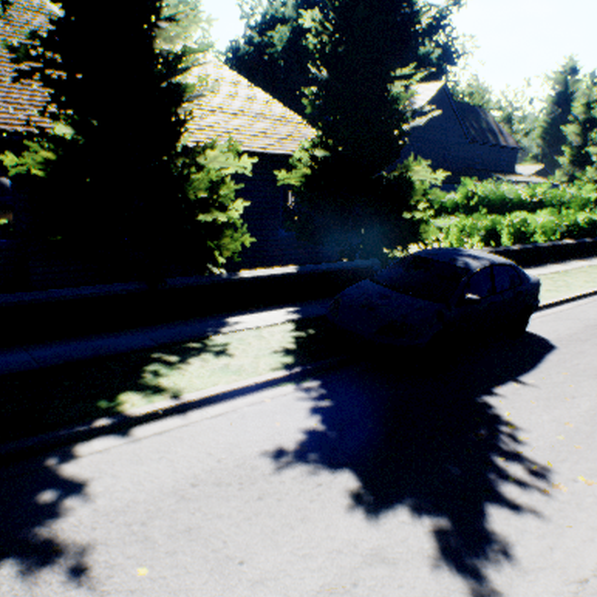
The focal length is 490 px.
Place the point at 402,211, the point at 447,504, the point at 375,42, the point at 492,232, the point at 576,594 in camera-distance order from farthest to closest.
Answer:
the point at 492,232, the point at 402,211, the point at 375,42, the point at 447,504, the point at 576,594

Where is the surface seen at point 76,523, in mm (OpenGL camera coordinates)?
(-1857, -1895, -4179)

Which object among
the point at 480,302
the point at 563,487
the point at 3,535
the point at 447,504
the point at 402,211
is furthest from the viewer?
the point at 402,211

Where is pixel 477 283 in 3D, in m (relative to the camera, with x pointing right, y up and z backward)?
(3.06, 0.24, -8.34)

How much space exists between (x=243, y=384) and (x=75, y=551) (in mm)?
3188

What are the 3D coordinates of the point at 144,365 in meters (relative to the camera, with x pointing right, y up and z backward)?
(-2.24, -0.99, -7.31)

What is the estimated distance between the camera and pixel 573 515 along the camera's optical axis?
443 centimetres

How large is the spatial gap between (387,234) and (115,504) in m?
11.1

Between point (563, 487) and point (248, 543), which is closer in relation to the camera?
point (248, 543)

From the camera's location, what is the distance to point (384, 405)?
654cm

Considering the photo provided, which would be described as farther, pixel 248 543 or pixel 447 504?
pixel 447 504

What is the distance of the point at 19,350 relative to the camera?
774 centimetres

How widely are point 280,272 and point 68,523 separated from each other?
7.53m

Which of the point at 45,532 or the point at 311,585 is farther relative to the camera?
the point at 45,532

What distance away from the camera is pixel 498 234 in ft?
60.1

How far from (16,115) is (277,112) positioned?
8.07 meters

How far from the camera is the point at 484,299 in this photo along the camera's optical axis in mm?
8414

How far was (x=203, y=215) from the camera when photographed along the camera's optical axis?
10.5 m

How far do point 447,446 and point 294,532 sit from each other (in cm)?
229

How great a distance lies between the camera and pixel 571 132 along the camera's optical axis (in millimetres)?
64960

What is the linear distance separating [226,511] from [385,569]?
1.47m

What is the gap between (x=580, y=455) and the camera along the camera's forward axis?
546cm

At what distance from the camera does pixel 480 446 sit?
5590 mm
